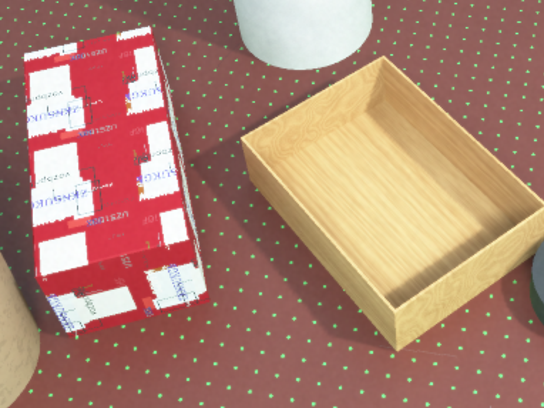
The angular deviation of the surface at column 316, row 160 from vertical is 90°.
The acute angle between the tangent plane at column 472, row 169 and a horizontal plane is 90°.
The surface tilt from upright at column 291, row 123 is 0°.
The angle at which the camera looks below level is 53°.
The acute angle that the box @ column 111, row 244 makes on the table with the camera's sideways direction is 78°.
